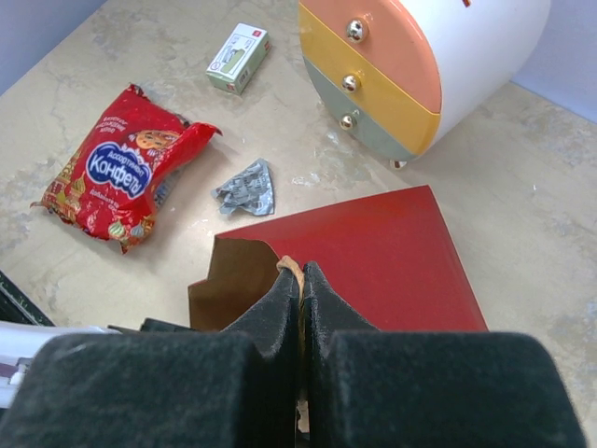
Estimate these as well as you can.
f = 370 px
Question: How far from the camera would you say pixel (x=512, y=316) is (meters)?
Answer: 0.463m.

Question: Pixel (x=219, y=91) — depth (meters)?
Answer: 0.605m.

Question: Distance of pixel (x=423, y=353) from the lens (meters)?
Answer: 0.033m.

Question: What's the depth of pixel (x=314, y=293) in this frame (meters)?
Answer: 0.106m.

